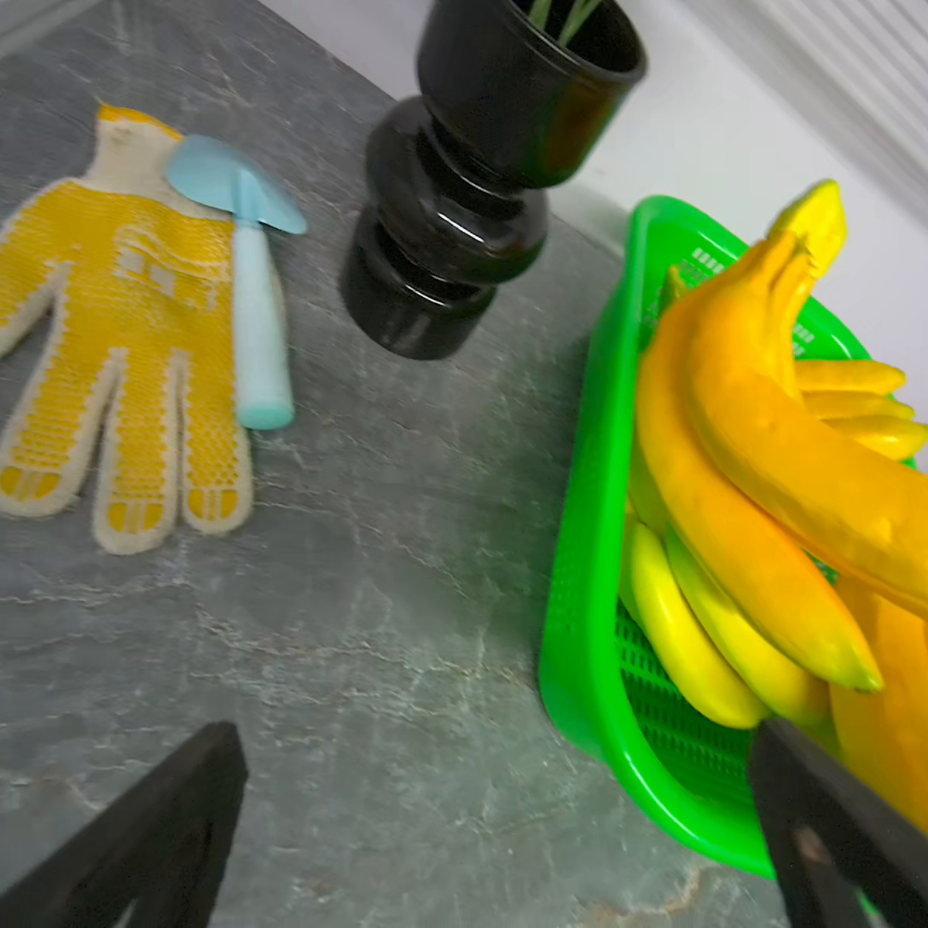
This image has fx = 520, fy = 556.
(1) Is the yellow glove located at 121,346 left or right of the robot hand?
Solution: left
(2) hmm, the blue trowel located at 254,305... left of my hand or right?
Solution: left
(3) How much farther forward along the tool axis is the blue trowel located at 254,305 than the fingertips in mm? Number only.
Solution: 198
(4) vertical offset of the blue trowel located at 254,305 from the tool axis in the gripper's own frame in mm? Number only. Positive means up.
Solution: 35
(5) Tell me the distance between the camera and the yellow glove located at 121,346. Give it in mm. Number only.
Solution: 242
(6) End effector frame, image vertical: up or down toward the yellow glove located at 121,346?
Solution: up
